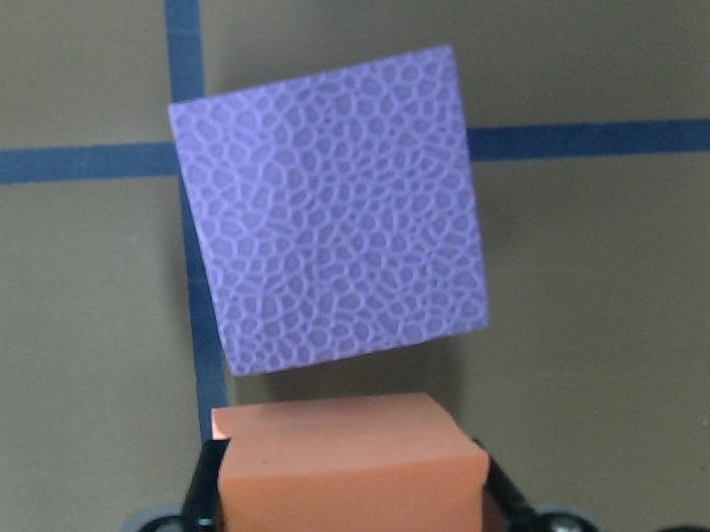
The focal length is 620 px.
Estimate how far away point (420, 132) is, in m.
0.127
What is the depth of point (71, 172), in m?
0.190
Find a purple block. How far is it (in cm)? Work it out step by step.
Position in the image: (329, 183)
Edge pixels: (309, 76), (369, 351)
Size in pixels = √((369 − 309)² + (351 − 76)²) = 281 px
True size ≈ 5.9 cm
Distance from the camera = focal length × true size / size in pixels = 620 × 5.9 / 281 = 13.0 cm
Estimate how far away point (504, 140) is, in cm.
19.0
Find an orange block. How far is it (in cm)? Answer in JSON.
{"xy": [352, 494], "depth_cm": 13.5}
